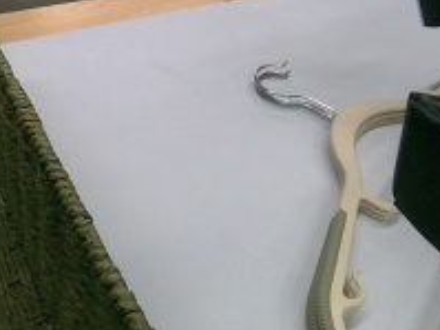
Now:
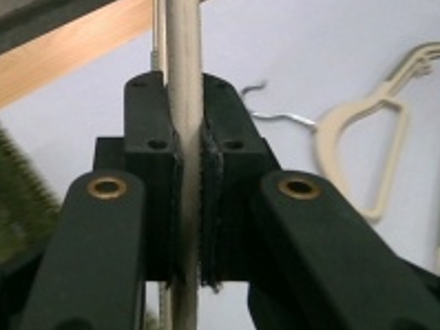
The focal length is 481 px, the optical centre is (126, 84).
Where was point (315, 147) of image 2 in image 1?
[329, 135]
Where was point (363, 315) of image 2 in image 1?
on the gripper
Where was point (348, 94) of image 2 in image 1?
[380, 100]
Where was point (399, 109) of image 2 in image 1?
hidden
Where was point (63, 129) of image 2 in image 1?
[58, 71]
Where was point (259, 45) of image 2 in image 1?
[290, 42]
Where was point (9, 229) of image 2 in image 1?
out of view
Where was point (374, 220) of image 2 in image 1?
[384, 219]
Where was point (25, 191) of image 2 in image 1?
out of view
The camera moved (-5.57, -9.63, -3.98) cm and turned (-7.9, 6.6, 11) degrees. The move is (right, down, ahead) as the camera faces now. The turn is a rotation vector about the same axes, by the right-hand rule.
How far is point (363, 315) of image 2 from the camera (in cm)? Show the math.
Same point in image 1: it moves with the camera, so can't triangulate
Depth: about 4.9 cm
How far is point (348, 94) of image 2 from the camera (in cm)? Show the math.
Same point in image 1: (380, 100)
Lens distortion: small
Without the rotation = (380, 100) rotated by (7.9, -6.6, -11) degrees = (308, -7)
Shift in y = -7 - 94 = -101 px
Pixels from centre = -7 - 84 = -91 px
Depth = (focal length * move down - pixels from centre * move ahead) / shift = (481 * (-9.63) - (-91) * (-3.98)) / (-101) = (-4632.03 - 362.18) / (-101) = -4994.21 / (-101) = 49.4 cm
